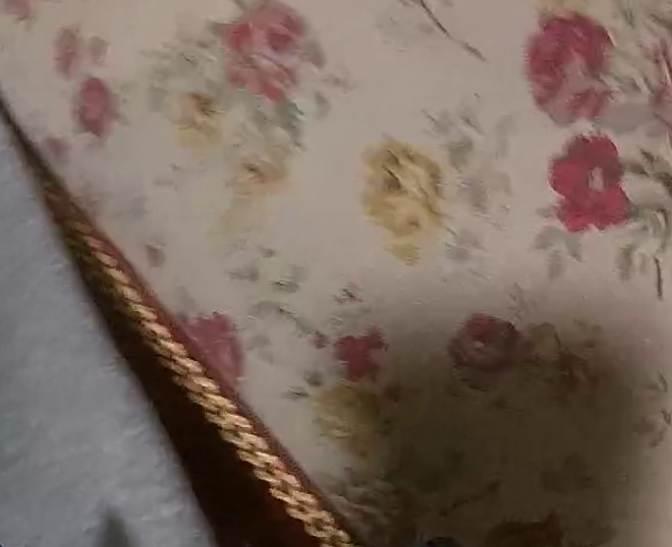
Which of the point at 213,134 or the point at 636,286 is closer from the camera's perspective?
the point at 636,286

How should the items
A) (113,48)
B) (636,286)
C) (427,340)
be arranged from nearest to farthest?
(636,286)
(427,340)
(113,48)

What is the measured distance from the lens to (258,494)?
18.6cm

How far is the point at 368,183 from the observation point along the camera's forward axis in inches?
6.15

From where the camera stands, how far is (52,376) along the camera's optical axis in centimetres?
15.9

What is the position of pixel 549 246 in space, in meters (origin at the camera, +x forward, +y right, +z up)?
(0.141, 0.052, 0.008)

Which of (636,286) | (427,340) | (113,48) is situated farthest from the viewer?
(113,48)

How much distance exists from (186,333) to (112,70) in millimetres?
92

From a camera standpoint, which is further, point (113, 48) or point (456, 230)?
point (113, 48)

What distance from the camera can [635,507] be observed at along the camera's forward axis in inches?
5.41

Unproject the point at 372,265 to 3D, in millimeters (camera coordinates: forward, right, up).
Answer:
(159, 10, 2)

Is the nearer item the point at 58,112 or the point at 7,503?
the point at 7,503

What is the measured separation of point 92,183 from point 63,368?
72 mm

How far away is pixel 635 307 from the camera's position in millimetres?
134

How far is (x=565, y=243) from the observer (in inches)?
5.48

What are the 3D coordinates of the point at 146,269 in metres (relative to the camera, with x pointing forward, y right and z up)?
(0.196, -0.063, 0.002)

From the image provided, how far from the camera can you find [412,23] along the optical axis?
0.145 metres

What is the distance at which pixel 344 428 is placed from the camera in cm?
17.0

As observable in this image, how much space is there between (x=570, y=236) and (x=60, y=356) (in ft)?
0.465

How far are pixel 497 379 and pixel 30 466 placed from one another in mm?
131

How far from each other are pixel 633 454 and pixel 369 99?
11.1 centimetres

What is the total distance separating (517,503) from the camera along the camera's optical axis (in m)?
0.150

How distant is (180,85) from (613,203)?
0.411ft
